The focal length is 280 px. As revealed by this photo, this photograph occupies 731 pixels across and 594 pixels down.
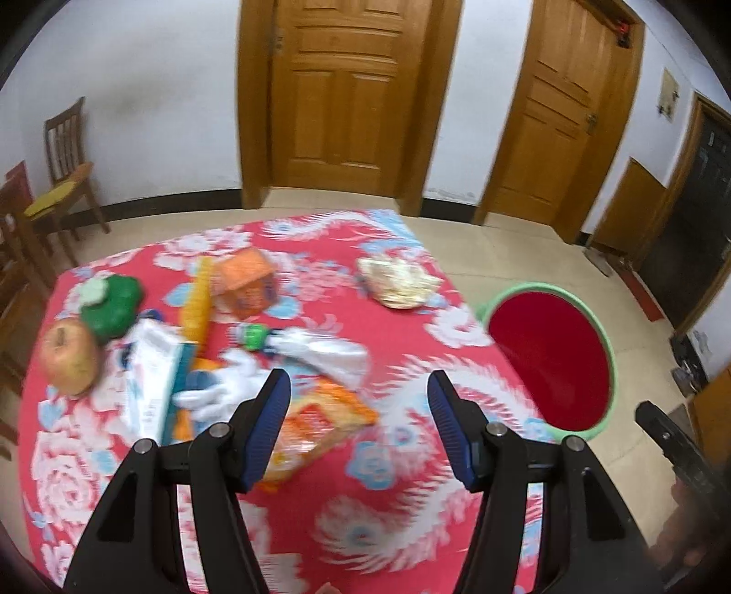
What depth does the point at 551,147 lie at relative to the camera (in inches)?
52.80

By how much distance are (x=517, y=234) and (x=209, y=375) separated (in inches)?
74.13

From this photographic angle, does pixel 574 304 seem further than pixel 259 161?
No

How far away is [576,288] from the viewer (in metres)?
1.31

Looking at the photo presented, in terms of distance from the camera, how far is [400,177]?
4.985 feet

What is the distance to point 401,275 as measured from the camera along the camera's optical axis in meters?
0.26

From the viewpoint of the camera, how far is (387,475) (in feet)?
0.56

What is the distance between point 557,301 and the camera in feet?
1.20

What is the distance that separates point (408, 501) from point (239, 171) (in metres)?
1.52

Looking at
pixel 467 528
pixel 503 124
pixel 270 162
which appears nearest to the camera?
pixel 467 528

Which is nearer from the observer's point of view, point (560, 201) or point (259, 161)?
point (259, 161)

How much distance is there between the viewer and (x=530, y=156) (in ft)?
4.64

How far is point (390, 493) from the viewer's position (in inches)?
6.41

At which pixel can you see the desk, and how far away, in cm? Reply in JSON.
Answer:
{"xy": [402, 516], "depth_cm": 15.1}

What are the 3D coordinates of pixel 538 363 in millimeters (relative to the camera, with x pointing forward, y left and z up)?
(449, -334, -116)

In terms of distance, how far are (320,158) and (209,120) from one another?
69.1 centimetres

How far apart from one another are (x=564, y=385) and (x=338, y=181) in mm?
1565

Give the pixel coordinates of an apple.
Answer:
(68, 356)

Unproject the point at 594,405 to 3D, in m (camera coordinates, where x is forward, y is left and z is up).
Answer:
(0.285, -0.339, -0.150)
